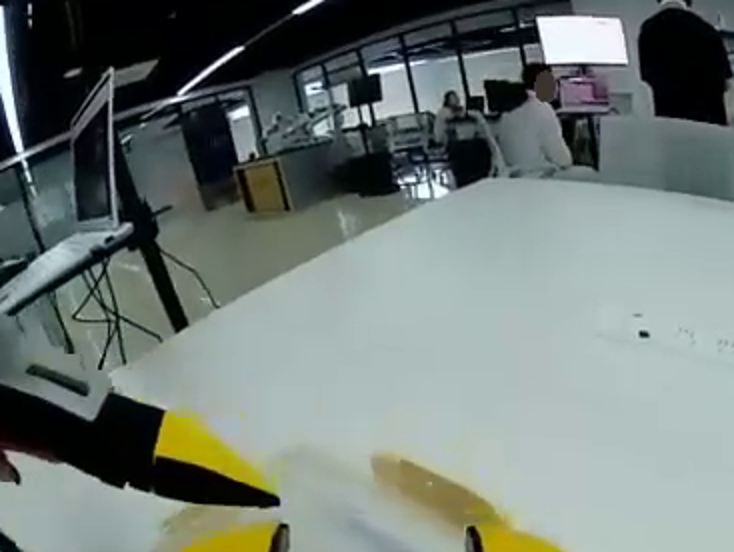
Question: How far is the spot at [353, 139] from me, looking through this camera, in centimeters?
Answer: 479.7 centimeters

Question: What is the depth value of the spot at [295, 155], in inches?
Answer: 175.6 inches

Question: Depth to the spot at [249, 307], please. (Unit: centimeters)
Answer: 54.1 centimeters

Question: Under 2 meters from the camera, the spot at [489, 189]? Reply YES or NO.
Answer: YES

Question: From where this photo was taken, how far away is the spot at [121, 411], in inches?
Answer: 4.9 inches

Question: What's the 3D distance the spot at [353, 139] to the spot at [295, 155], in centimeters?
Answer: 76.1 centimeters

